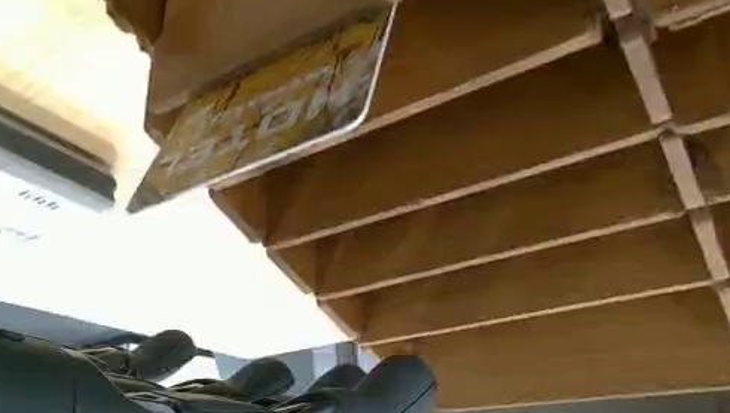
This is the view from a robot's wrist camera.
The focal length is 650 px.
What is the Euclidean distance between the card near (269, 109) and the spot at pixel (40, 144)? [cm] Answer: Best guess: 22.1 cm.
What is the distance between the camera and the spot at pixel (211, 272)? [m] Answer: Close to 0.491 m.
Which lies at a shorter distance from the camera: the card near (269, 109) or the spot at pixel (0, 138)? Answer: It's the card near (269, 109).
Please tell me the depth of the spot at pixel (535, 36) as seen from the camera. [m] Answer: I'd say 0.128 m.
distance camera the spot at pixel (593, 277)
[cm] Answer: Estimated at 17.7 cm.
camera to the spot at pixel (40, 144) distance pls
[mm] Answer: The camera is 288 mm from the spot at pixel (40, 144).
